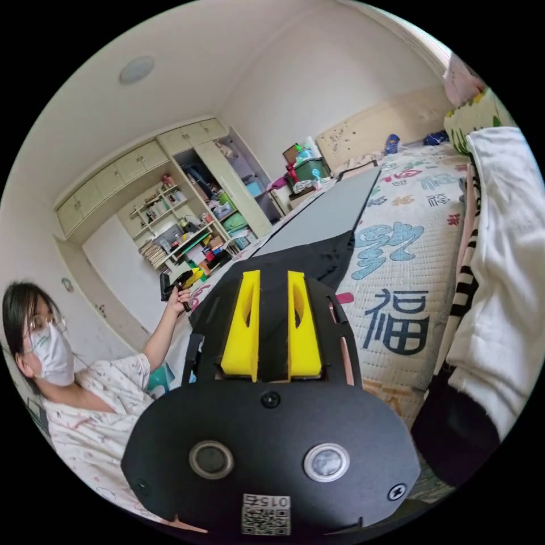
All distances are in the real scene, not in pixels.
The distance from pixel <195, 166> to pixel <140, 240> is 191.0cm.
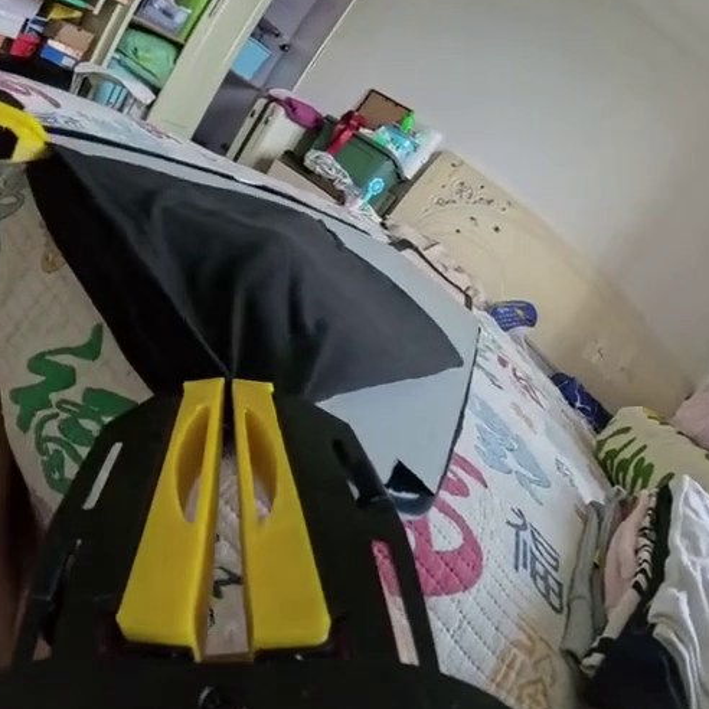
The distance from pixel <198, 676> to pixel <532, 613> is 33.6cm.
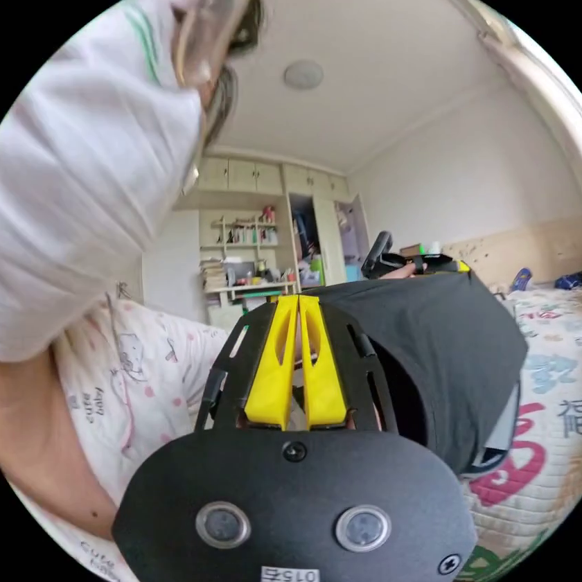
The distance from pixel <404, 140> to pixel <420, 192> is 108.1cm.
